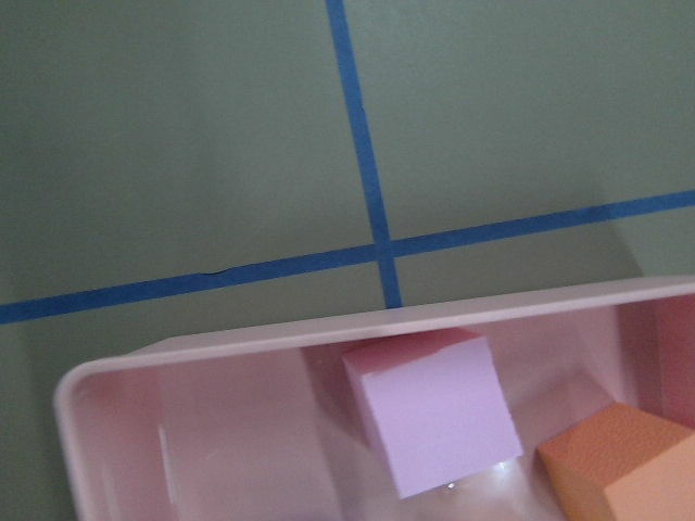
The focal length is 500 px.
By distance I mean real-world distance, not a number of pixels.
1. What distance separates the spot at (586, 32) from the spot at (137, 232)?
31.8 cm
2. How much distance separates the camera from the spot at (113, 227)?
29.5 cm
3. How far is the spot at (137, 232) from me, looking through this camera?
29.6 cm
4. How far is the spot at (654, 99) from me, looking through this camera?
34.0 cm
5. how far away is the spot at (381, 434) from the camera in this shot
23.5 cm
